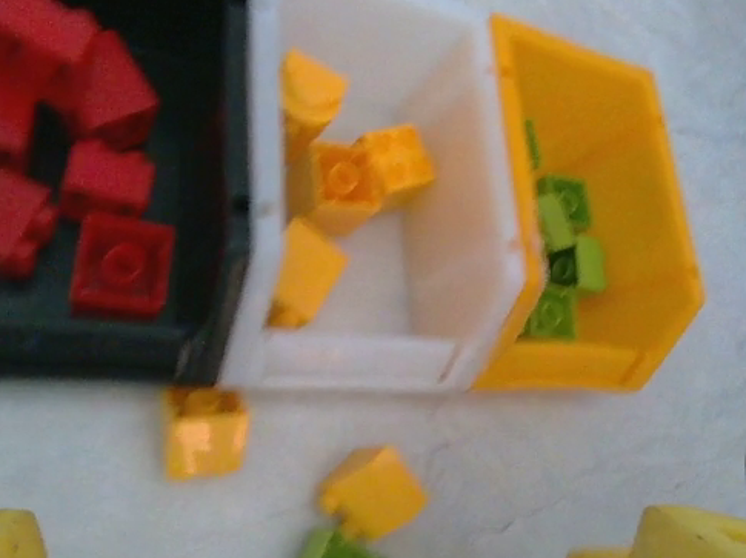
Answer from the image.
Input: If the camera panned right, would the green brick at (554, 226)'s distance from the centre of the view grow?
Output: no
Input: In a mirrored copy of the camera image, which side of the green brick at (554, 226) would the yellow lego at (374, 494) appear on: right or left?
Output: right
